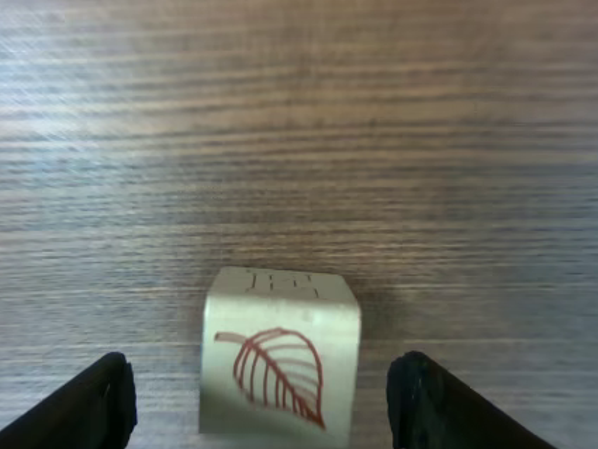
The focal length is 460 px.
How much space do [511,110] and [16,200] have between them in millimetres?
128

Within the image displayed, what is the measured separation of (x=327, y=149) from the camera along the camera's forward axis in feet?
0.376

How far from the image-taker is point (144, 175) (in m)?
0.114

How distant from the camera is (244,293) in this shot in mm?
93

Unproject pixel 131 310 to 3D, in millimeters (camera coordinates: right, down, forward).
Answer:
(-44, 23, 119)

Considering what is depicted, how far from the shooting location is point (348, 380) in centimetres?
9.0

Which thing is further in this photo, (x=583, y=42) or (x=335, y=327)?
(x=583, y=42)

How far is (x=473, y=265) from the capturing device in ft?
0.391

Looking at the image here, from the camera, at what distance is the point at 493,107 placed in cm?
11.4

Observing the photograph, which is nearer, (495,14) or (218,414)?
(218,414)

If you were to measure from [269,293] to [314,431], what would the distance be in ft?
0.093

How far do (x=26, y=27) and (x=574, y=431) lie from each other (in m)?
0.176

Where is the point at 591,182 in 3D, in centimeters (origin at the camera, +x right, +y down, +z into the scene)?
(7.2, -1.1, 11.7)

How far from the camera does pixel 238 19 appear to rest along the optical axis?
11.0 cm

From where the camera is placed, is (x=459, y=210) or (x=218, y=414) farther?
(x=459, y=210)

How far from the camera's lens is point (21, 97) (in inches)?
4.36

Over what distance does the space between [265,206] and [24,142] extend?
6.4cm

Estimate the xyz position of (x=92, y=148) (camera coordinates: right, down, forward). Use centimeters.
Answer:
(-5.3, -1.9, 11.3)

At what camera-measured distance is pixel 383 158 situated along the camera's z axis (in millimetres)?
115

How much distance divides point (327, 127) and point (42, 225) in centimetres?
7.8
